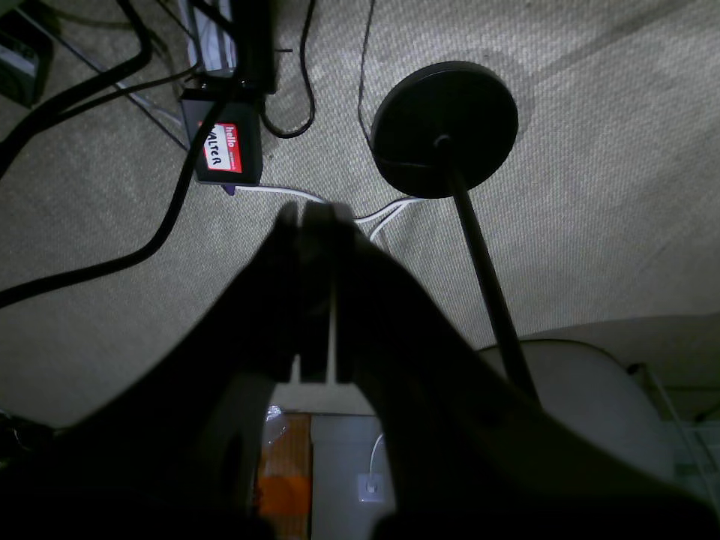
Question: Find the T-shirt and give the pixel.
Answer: This photo doesn't show any T-shirt.

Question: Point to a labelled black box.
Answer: x=223, y=147

